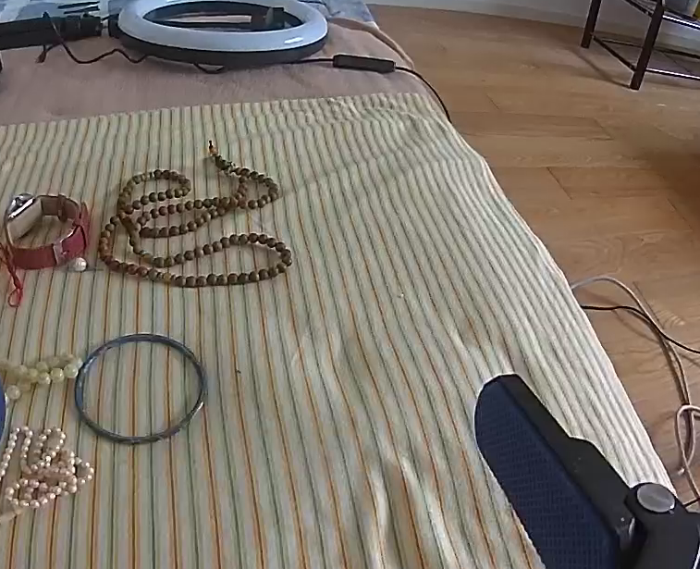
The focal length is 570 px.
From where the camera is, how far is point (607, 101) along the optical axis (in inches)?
58.94

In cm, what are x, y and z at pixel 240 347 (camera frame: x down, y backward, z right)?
(3.6, -31.8, -6.1)

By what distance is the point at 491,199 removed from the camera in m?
0.47

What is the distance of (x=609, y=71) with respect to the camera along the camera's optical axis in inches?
65.94

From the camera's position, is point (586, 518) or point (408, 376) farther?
point (408, 376)

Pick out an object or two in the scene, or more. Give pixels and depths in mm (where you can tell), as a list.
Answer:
- pearl necklace [37,475]
- brown bead necklace [190,220]
- red-strap watch [46,234]: 347 mm
- pale bead bracelet [37,375]
- dark bangle [143,389]

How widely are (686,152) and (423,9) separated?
1012 mm

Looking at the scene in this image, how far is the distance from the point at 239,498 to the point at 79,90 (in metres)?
0.44

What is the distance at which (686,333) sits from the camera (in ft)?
2.84

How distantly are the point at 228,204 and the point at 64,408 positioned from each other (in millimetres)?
188

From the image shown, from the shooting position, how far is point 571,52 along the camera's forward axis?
1749 mm

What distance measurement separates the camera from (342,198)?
16.68 inches

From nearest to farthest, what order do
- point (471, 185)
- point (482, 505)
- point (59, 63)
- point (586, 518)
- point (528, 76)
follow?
point (586, 518), point (482, 505), point (471, 185), point (59, 63), point (528, 76)

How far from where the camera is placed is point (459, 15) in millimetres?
1828

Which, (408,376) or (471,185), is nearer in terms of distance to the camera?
(408,376)

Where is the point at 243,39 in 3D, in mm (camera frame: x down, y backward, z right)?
(-251, -540, -104)

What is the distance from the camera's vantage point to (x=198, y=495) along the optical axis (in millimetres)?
252

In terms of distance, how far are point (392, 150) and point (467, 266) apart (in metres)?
0.14
